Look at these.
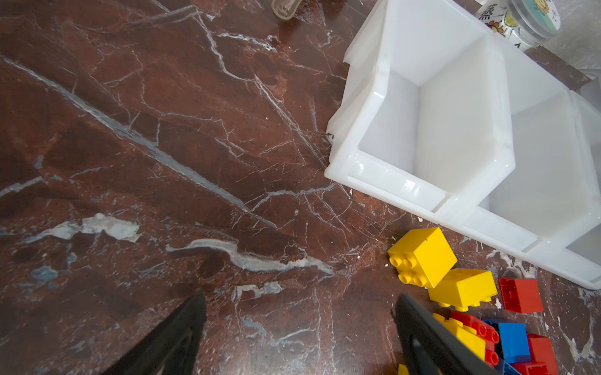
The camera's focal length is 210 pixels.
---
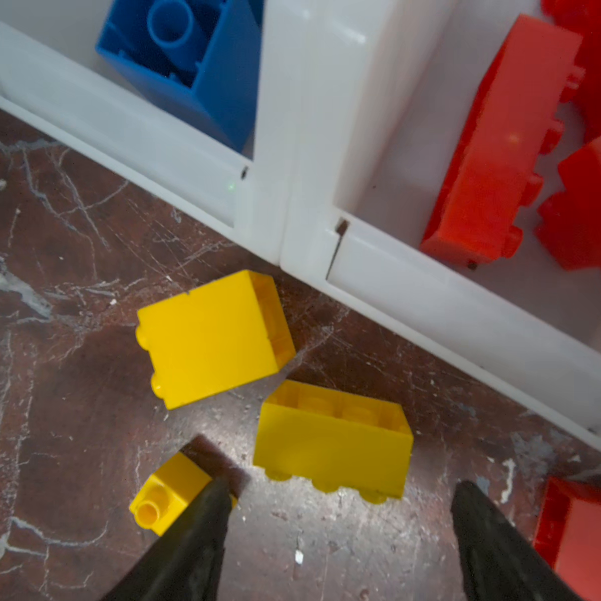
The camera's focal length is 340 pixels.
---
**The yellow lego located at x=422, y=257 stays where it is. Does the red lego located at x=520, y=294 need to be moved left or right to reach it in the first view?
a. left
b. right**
a.

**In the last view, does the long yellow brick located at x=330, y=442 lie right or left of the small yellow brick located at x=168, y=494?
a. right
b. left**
a.

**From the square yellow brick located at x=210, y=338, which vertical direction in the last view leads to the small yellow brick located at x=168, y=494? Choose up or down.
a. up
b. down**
b.

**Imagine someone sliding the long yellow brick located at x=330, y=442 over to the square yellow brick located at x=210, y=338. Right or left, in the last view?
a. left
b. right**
a.

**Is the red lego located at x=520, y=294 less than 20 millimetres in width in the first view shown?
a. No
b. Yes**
a.

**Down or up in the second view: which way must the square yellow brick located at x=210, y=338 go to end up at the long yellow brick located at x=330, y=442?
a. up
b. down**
b.

